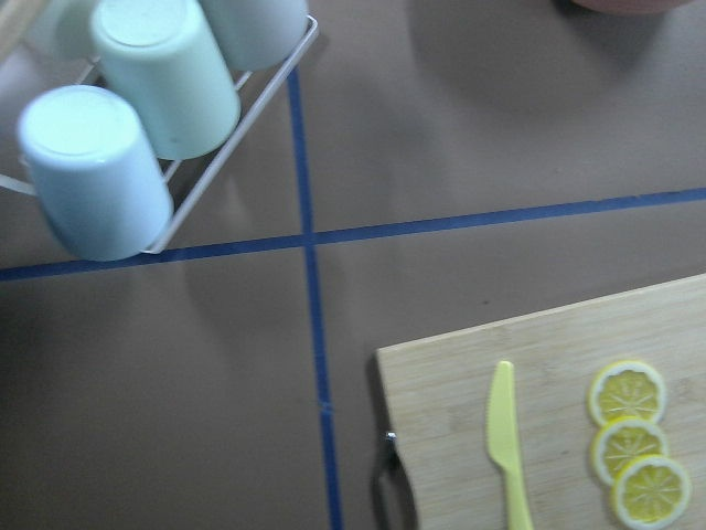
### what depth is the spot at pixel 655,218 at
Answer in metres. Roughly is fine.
0.41

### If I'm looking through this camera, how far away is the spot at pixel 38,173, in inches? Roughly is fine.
10

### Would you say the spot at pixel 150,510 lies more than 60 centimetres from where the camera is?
nope

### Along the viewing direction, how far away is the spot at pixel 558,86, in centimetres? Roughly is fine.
42

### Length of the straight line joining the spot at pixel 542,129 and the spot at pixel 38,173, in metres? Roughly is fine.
0.36

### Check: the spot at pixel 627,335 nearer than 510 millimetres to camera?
yep

